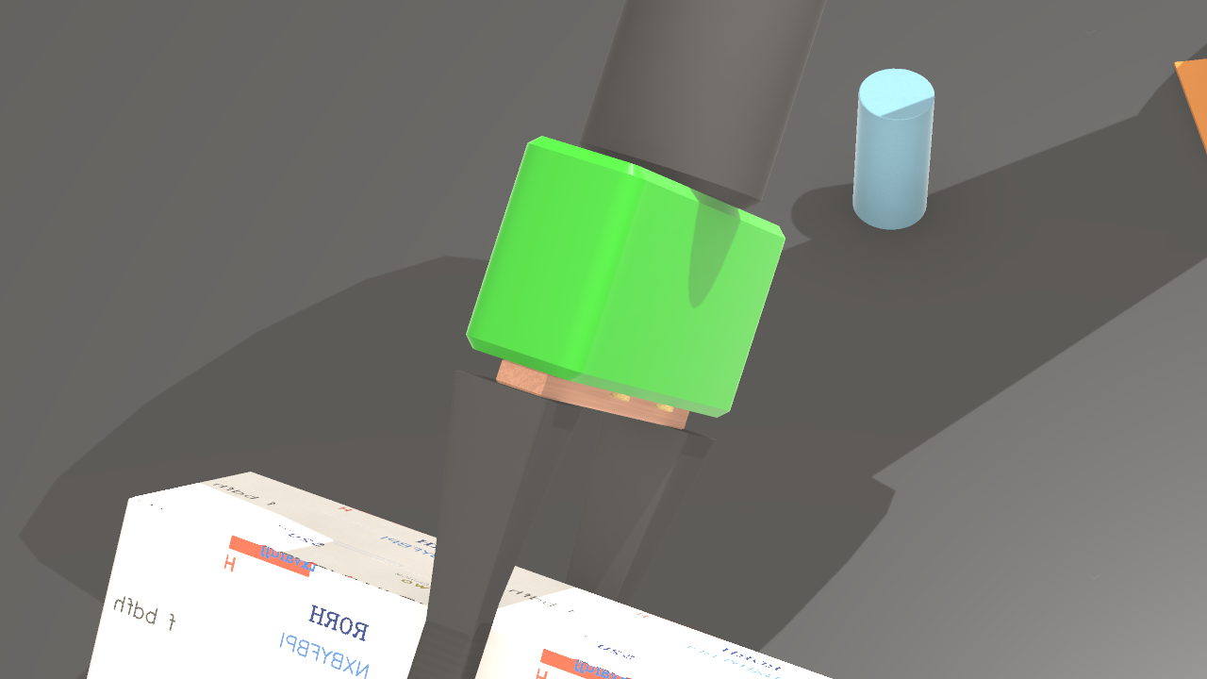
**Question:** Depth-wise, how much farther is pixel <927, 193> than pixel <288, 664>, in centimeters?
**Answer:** 35 cm

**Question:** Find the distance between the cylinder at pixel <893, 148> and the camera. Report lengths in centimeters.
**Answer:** 125 cm

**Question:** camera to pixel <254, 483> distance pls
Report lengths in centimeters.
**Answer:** 99 cm

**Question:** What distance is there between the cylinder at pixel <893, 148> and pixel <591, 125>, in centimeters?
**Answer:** 33 cm

